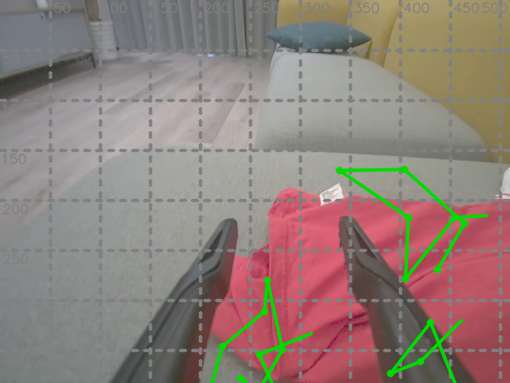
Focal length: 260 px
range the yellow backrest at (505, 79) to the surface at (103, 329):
88.5 centimeters
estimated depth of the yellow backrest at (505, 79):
55.3 centimeters
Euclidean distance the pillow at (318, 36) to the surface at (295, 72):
69.7 centimeters
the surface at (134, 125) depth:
148.8 centimeters
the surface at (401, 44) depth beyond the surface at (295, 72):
20.4 centimeters
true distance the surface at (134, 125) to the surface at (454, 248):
157.4 centimeters
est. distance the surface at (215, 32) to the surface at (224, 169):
361.5 centimeters
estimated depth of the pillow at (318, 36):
145.9 centimeters
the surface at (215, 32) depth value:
337.2 centimeters
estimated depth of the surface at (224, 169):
36.4 centimeters
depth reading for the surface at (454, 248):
20.6 centimeters
